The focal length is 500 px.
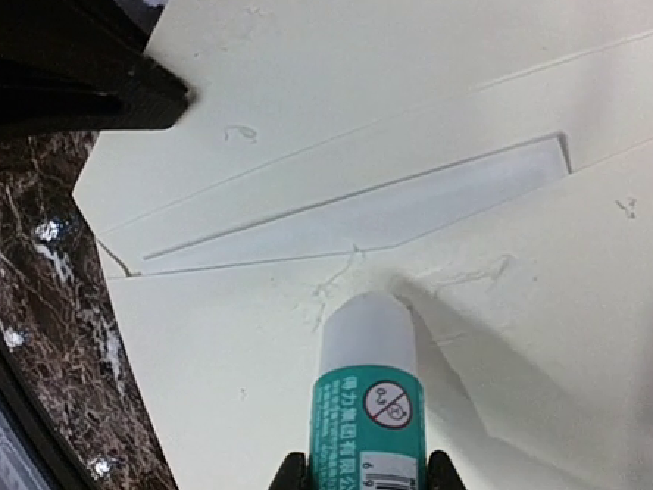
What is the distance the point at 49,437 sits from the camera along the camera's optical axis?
223 mm

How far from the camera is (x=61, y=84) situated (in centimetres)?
11.5

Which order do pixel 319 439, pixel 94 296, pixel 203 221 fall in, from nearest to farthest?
pixel 319 439 → pixel 203 221 → pixel 94 296

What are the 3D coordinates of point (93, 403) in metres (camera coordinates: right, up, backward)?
(-0.099, -0.068, -0.192)

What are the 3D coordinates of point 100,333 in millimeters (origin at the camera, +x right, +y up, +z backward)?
(-86, -34, -178)

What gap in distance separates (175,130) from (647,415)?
0.143 m

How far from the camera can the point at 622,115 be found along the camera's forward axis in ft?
0.284

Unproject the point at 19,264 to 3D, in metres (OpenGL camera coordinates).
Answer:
(-0.142, -0.010, -0.204)

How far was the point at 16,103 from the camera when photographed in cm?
11.0

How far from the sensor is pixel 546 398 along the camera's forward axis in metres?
0.104

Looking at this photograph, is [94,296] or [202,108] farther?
[94,296]

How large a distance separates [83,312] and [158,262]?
5.5 cm

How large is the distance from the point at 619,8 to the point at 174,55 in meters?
0.112

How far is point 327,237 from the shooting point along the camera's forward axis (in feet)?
0.406

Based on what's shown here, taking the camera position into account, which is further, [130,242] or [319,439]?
[130,242]

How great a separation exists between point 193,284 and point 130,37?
0.074 metres

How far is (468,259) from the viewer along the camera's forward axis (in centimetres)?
10.8

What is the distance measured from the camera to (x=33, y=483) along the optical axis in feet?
0.801

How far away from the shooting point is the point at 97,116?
0.117 metres

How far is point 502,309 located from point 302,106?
67mm

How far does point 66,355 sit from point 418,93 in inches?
7.04

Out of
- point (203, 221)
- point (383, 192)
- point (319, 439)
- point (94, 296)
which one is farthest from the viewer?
point (94, 296)
